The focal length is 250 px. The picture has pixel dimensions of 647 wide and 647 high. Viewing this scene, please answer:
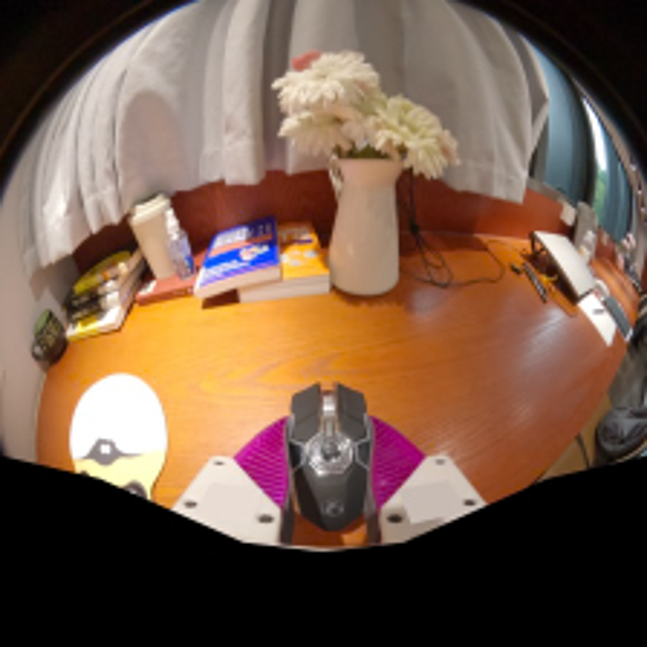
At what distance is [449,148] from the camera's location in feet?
0.724

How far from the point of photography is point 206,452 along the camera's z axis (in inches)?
9.13

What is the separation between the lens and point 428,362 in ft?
1.040

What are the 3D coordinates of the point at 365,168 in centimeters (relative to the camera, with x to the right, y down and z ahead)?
(5.3, -19.7, 27.8)

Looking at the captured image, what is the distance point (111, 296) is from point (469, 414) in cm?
62.4

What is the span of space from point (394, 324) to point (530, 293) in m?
0.386

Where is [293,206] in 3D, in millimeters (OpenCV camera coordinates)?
(-68, -255, 512)

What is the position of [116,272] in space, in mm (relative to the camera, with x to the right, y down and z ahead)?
(-404, -97, 357)

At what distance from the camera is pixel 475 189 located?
38.4 cm

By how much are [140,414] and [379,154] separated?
1.515ft

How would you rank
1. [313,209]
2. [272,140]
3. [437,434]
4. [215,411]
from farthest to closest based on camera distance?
[313,209], [272,140], [215,411], [437,434]

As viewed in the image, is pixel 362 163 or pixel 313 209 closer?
pixel 362 163

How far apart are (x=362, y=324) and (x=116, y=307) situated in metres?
0.464

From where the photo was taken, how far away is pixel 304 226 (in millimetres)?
516

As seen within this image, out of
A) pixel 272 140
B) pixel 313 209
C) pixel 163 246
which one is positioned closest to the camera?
pixel 272 140

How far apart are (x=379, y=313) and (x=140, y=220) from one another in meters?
0.443

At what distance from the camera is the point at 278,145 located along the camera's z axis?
352 millimetres

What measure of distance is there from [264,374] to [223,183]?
400mm

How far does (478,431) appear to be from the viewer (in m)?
0.239

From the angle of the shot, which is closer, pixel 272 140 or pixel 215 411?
pixel 215 411

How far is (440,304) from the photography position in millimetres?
400

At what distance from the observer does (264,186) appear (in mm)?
466

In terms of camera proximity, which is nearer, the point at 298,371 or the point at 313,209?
the point at 298,371
